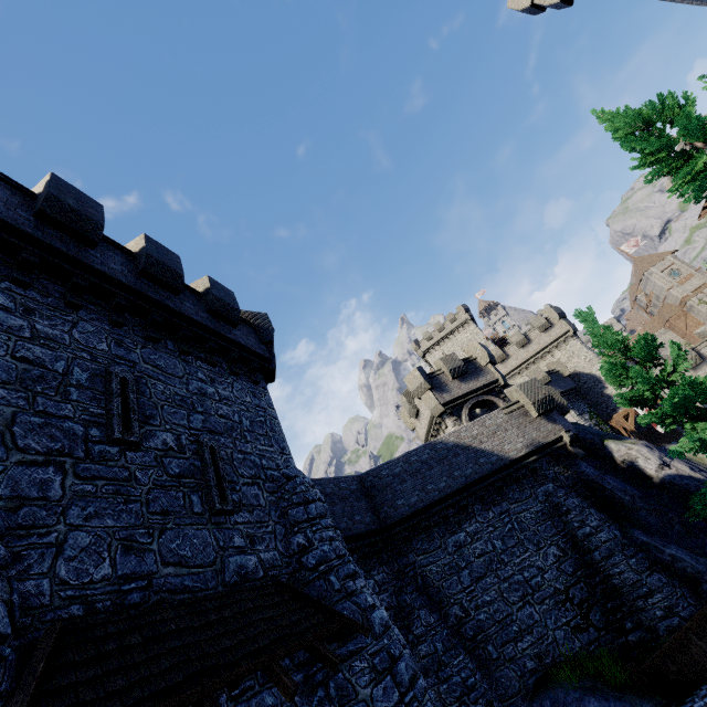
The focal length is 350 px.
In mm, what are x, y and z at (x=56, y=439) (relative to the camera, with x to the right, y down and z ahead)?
(-5106, 1474, 6086)

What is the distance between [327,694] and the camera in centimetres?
696

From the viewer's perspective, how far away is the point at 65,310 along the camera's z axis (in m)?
8.06

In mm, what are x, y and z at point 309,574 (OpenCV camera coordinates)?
(-1059, 5375, 8578)

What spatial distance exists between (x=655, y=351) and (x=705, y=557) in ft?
25.3

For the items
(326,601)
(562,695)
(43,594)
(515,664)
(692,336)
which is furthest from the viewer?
(692,336)

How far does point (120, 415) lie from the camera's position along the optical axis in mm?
7312

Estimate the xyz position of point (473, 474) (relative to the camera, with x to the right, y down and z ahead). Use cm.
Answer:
(566, 571, 1669)

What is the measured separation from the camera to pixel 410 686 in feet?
25.2

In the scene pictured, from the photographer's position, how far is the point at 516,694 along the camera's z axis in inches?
488

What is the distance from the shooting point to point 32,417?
600 centimetres

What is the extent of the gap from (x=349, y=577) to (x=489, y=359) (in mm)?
19836

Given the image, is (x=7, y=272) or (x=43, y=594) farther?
(x=7, y=272)

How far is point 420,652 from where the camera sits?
12445 mm

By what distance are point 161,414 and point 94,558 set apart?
3473 mm

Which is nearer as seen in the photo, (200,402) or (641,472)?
(200,402)

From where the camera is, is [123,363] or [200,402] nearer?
[123,363]

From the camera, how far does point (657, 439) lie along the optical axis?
32.6m

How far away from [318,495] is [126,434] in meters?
5.97

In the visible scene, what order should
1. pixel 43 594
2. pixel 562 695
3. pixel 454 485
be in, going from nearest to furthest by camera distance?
pixel 43 594 → pixel 562 695 → pixel 454 485

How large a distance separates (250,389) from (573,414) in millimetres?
33070

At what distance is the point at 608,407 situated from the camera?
36.0m

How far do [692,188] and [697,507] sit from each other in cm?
1459
